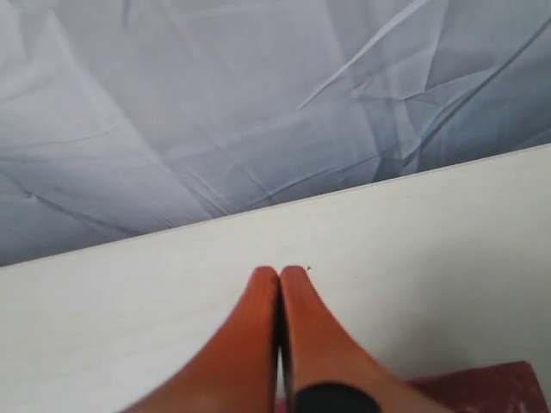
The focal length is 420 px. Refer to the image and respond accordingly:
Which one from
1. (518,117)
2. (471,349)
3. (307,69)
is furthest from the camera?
(518,117)

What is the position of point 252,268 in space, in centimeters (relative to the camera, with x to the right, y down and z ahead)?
(-1.1, 4.0, 20.9)

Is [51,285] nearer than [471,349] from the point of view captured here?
No

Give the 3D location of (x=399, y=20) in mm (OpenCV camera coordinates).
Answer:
(56, -75, 191)

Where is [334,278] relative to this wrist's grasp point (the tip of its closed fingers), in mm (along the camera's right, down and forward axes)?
(27, 11, 81)

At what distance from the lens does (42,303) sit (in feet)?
0.71

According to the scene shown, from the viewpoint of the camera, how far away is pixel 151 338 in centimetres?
20.1

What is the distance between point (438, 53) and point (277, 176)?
4.83 inches

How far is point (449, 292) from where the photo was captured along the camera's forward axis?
190mm

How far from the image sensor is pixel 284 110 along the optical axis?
23.2cm

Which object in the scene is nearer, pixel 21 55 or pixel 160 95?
pixel 21 55

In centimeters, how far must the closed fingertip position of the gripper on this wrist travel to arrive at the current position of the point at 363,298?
8.7

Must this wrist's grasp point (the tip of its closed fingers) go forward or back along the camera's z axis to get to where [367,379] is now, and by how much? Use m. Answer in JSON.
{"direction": "back", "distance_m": 0.054}

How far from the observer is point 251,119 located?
23.4 cm

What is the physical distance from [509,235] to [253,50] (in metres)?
0.14

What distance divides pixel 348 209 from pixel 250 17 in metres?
0.10

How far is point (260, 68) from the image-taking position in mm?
203

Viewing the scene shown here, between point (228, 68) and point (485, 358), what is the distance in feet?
0.55

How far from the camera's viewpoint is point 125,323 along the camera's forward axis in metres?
0.21

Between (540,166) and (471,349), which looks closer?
(471,349)

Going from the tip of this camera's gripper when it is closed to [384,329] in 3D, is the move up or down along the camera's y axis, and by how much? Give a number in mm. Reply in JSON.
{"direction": "down", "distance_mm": 30}

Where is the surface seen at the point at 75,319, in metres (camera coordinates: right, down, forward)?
(-0.098, 0.065, 0.211)

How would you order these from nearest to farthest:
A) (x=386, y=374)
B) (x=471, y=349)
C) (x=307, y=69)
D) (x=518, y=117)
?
(x=386, y=374) → (x=471, y=349) → (x=307, y=69) → (x=518, y=117)

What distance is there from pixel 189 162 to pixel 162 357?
0.11 metres

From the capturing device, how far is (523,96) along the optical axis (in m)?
0.25

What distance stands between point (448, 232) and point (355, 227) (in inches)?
1.70

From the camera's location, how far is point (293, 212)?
0.22 m
